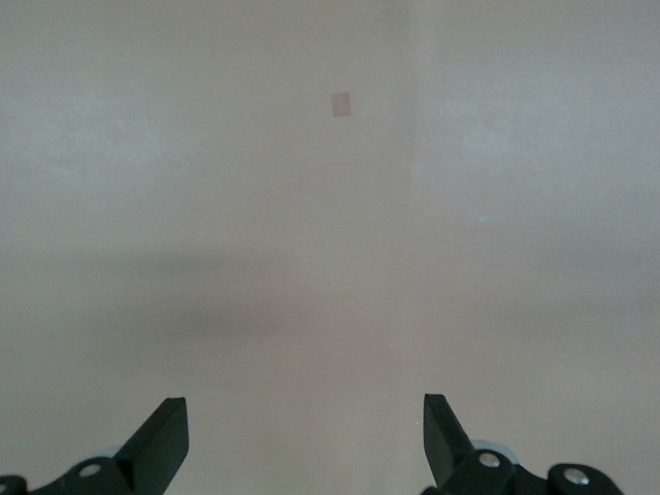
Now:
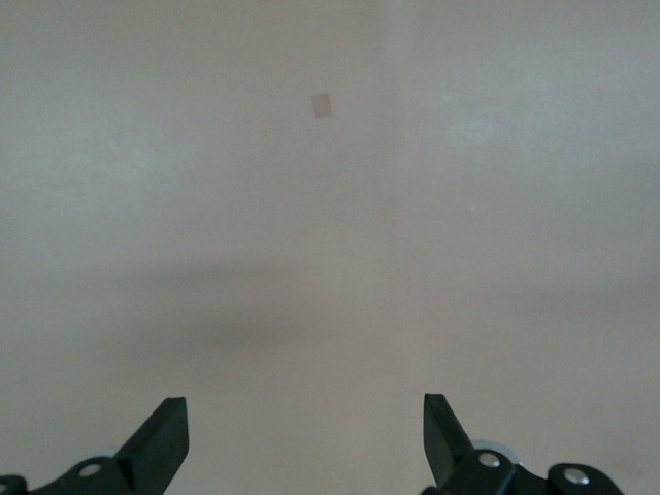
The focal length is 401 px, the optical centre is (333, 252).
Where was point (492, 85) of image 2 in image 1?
[511, 100]
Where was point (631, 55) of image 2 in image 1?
[646, 83]
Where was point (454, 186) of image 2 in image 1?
[465, 196]
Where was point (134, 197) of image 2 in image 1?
[140, 180]
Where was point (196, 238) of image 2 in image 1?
[201, 228]
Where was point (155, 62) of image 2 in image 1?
[174, 44]
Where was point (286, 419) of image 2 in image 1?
[277, 416]
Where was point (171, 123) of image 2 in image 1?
[186, 108]
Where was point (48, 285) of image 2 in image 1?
[42, 264]
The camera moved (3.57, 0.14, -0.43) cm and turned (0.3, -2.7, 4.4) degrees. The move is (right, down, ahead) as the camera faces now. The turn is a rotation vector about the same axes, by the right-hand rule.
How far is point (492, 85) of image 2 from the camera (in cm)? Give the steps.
In image 1: (511, 100)
Lens distortion: small
Corrected for the turn = (511, 100) rotated by (-0.3, 2.7, -4.4) degrees = (521, 85)
Parallax in x = 521 - 492 = 29 px
Pixels from centre = 521 - 333 = 188 px
Depth = (focal length * move right - pixels from centre * move ahead) / parallax = (401 * 3.57 - 188 * (-0.43)) / 29 = (1431.57 - (-80.84)) / 29 = 1512.41 / 29 = 52.2 cm
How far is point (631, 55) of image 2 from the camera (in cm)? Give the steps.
In image 1: (646, 83)
Lens distortion: small
Corrected for the turn = (646, 83) rotated by (-0.3, 2.7, -4.4) degrees = (662, 54)
Parallax in x = 662 - 631 = 31 px
Pixels from centre = 662 - 333 = 329 px
Depth = (focal length * move right - pixels from centre * move ahead) / parallax = (401 * 3.57 - 329 * (-0.43)) / 31 = (1431.57 - (-141.47)) / 31 = 1573.04 / 31 = 50.7 cm
